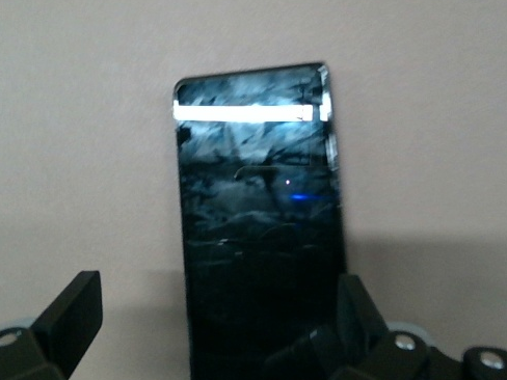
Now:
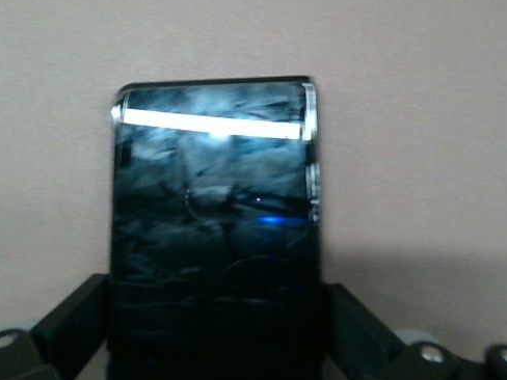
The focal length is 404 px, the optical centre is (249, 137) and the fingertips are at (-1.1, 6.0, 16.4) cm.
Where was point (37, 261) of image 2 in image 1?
[124, 220]
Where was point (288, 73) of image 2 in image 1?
[305, 60]
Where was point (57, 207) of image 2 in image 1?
[136, 177]
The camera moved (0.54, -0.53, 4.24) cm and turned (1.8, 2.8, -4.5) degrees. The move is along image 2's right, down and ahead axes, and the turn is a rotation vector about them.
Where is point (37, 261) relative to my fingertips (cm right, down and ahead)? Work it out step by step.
Match in image 1: (124, 220)
Lens distortion: small
Without the rotation = (124, 220) rotated by (-1.8, -2.8, 4.5) degrees = (94, 224)
Shift in x = 94 − 37 = 57 px
Pixels from centre = 94 − 249 = -155 px
Depth = (focal length × move right − pixels from centre × move ahead) / shift = (404 × 0.54 − (-155) × 4.24) / 57 = (218.16 − (-657.2)) / 57 = 875.36 / 57 = 15.4 cm
Right of the camera = (x − centre x) × depth / focal length = (37 − 249) × 15.4 / 404 = -8.1 cm
Down from the camera = (y − centre y) × depth / focal length = (261 − 137) × 15.4 / 404 = 4.7 cm
From the fingertips = (right, down, depth) − fingertips = (-8.1, 4.7, 15.4) − (-1.1, 6.0, 16.4) = (-7.0, -1.3, -1.0) cm
If I closed now, would that point be between the fingertips? no
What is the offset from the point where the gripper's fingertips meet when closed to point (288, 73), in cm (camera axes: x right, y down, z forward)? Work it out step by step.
Match in image 1: (305, 60)
Lens distortion: small
Without the rotation = (305, 60) rotated by (-1.8, -2.8, 4.5) degrees = (290, 77)
Shift in y = 77 − 73 = 4 px, too small to triangulate
Estimated depth ≈ 15.0 cm
Right of the camera = (x − centre x) × depth / focal length = (288 − 249) × 15.0 / 404 = 1.4 cm
Down from the camera = (y − centre y) × depth / focal length = (73 − 137) × 15.0 / 404 = -2.4 cm
From the fingertips = (right, down, depth) − fingertips = (1.4, -2.4, 15.0) − (-1.1, 6.0, 16.4) = (2.5, -8.4, -1.4) cm
If I closed now, would that point be between the fingertips? no
